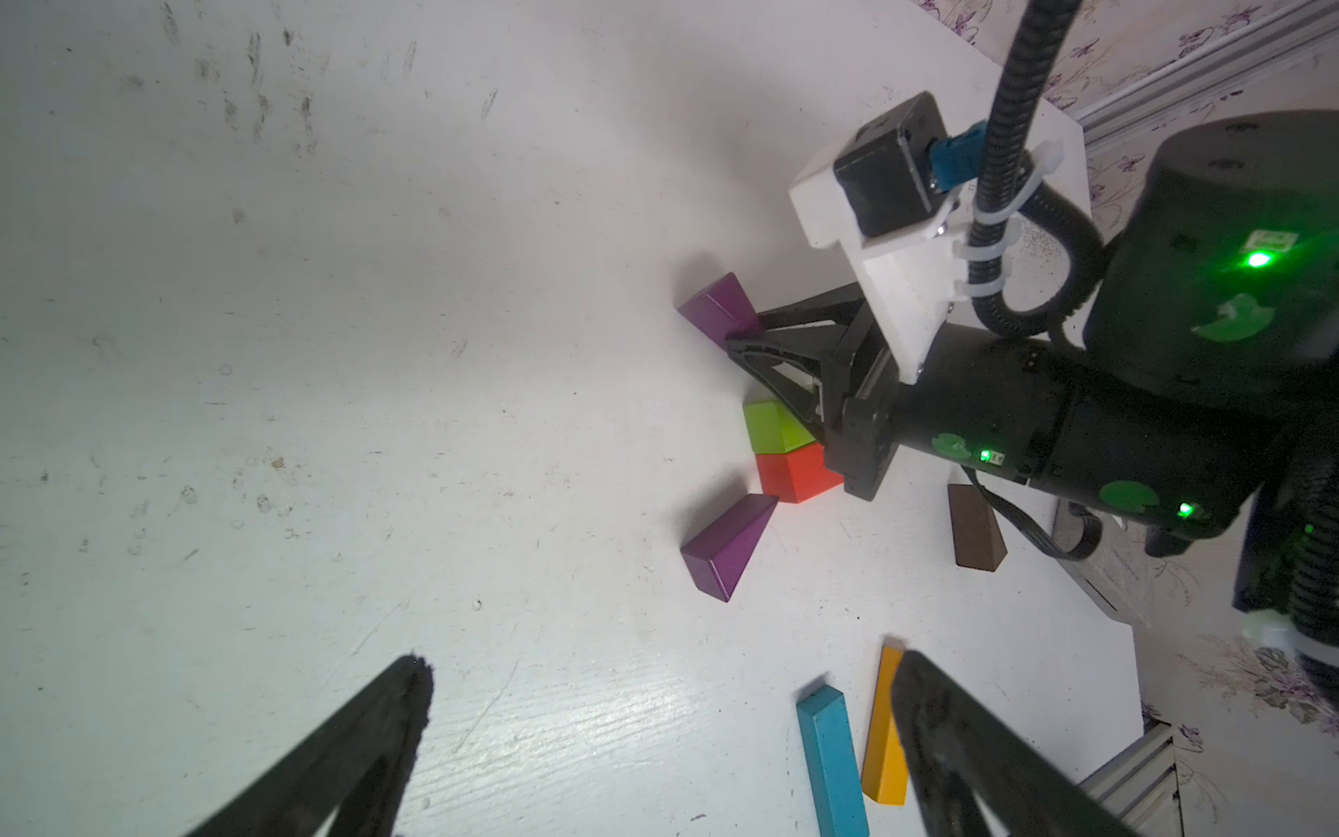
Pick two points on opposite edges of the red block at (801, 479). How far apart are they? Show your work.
Real size ≈ 2.8 cm
Edge pixels: (795, 450), (805, 499)
Size in pixels = √((805 - 795)² + (499 - 450)²) = 50 px
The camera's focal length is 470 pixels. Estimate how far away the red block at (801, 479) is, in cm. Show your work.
Distance = focal length × real size / size in pixels = 470 × 2.8 / 50 = 26.3 cm
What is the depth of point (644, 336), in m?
0.269
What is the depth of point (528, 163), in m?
0.244
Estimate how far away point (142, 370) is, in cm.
16.8
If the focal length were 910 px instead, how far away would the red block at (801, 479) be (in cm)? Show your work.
Distance = focal length × real size / size in pixels = 910 × 2.8 / 50 = 51.0 cm
